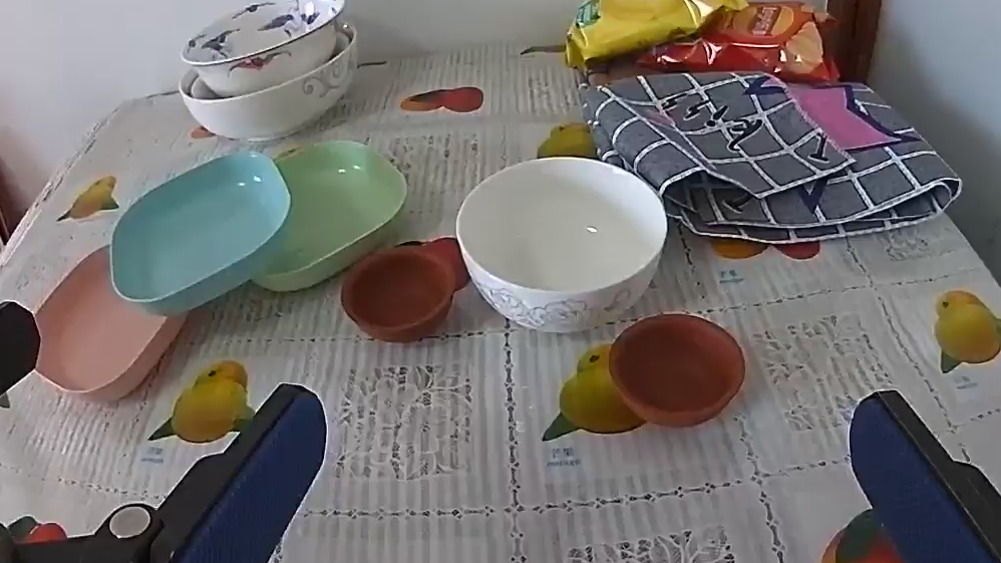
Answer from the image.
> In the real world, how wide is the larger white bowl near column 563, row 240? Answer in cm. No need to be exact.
12 cm.
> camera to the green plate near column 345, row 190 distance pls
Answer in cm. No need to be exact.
48 cm.
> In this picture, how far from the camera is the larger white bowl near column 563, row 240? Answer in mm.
403 mm.
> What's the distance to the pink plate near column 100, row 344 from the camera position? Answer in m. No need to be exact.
0.34 m.
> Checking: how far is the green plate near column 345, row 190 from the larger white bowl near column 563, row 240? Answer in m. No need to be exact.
0.20 m.
